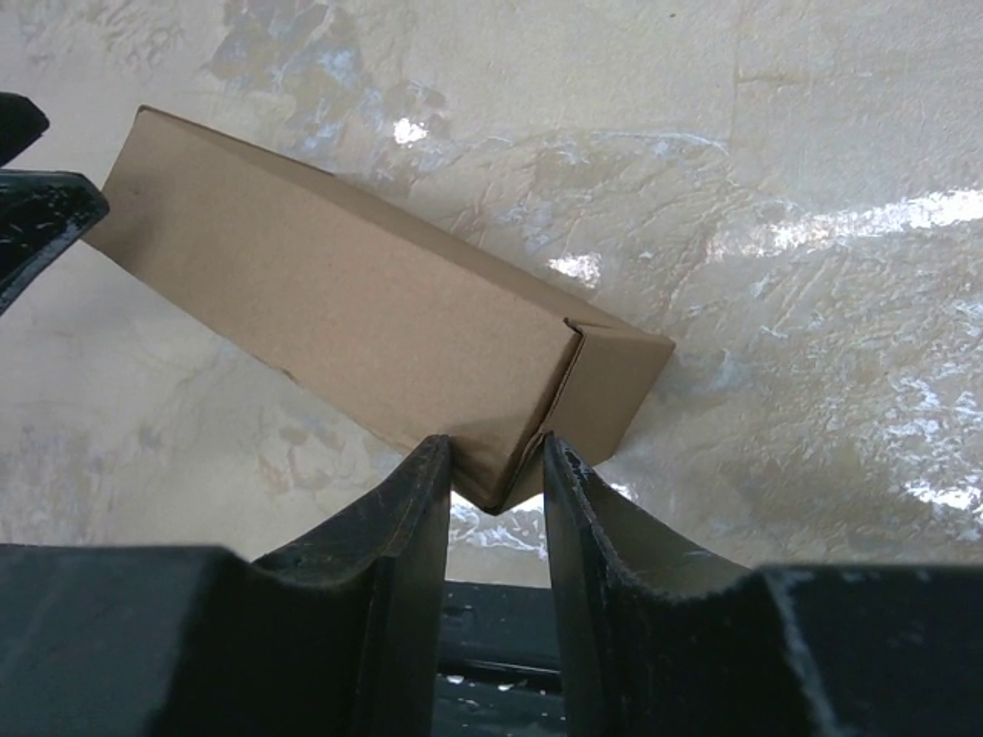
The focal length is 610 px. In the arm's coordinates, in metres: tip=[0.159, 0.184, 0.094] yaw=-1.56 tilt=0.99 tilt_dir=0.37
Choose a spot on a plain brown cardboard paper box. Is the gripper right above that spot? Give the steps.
Plain brown cardboard paper box: at (424, 337)
Spot straight below the gripper: (498, 450)
Offset right in the image ≈ -0.017 m
Offset up in the image ≈ 0.028 m
Image right, in the arm's axes = (cos(yaw), sin(yaw)) = (cos(-1.56), sin(-1.56)) = (0.011, -1.000)
Image up, in the arm's axes = (-sin(yaw), cos(yaw)) = (1.000, 0.011)
Move = offset right × image right + offset up × image up = -0.017 × (0.011, -1.000) + 0.028 × (1.000, 0.011) = (0.028, 0.017) m
Goal = tip + move = (0.159, 0.184) + (0.028, 0.017) = (0.187, 0.201) m
Length of the move = √(0.028² + 0.017²) = 0.033 m
Lined up (within 0.02 m)? 0.033 ≥ 0.02, so no
